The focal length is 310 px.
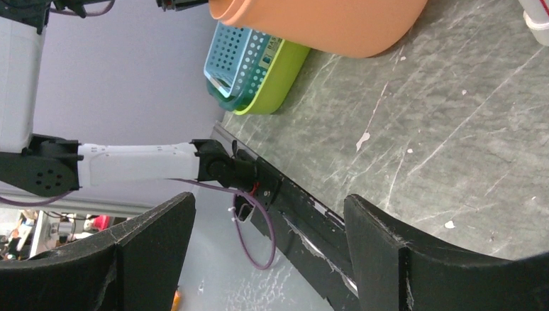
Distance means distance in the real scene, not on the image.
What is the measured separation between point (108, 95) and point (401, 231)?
0.822 metres

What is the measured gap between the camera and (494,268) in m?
0.044

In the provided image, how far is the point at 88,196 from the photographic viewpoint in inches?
32.15

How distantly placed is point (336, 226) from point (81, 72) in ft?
2.190

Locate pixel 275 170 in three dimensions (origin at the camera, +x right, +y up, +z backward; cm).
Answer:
(0.3, -3.0, -63.9)

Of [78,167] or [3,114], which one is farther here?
[78,167]

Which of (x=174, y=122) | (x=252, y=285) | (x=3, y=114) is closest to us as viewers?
(x=3, y=114)

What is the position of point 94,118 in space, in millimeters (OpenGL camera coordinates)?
(-443, 90, -764)

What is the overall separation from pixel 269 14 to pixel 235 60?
463mm

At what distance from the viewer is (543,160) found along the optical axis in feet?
0.956

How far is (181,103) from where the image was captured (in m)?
0.853

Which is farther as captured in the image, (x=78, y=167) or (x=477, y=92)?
(x=78, y=167)

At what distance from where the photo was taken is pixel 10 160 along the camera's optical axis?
1.411ft

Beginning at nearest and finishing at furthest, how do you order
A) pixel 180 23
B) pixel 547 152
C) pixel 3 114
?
pixel 547 152, pixel 3 114, pixel 180 23

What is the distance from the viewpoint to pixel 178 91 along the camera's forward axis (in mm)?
839

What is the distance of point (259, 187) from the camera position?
65.7cm

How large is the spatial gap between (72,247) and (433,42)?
464 mm

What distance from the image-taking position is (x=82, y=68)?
0.718 metres

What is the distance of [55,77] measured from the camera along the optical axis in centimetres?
69.9

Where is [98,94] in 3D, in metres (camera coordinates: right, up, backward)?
(-0.425, 0.147, -0.751)

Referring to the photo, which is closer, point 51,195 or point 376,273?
point 376,273

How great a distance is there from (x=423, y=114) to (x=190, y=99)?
636 mm

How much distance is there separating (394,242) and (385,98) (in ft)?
1.353
